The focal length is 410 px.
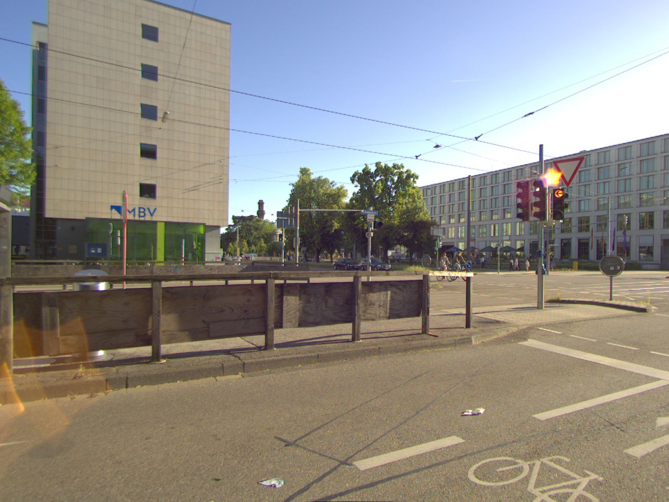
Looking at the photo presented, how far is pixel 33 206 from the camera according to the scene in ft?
145

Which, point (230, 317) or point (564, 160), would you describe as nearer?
point (230, 317)

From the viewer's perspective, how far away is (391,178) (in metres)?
65.7

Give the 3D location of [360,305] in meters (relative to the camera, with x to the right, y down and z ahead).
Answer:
(0.42, 0.84, 6.57)

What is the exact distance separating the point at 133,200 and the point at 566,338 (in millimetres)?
36279

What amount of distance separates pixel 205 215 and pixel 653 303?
34637 mm

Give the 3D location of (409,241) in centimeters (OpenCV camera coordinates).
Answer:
(1135, -135, 6120)

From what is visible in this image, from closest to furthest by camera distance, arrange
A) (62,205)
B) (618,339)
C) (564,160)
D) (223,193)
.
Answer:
(618,339), (564,160), (62,205), (223,193)

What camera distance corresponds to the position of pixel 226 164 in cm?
3976

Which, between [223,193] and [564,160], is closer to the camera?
[564,160]

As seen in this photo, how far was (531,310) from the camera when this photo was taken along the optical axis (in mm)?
10215

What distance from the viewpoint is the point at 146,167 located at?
3657 cm

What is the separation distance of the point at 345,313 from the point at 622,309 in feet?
28.6

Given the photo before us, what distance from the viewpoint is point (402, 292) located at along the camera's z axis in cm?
700

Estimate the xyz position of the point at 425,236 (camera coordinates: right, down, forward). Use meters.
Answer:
(13.23, -2.00, 59.05)

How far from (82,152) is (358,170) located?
4094 centimetres

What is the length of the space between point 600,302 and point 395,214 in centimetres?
4959

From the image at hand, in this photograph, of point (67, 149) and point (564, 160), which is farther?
point (67, 149)

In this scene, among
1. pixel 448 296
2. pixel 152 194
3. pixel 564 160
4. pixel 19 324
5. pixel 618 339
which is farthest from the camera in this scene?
pixel 152 194

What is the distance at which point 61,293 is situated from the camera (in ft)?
15.6

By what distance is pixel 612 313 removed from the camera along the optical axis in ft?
33.1

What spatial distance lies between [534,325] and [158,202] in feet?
115

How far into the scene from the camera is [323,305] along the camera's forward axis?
20.4ft
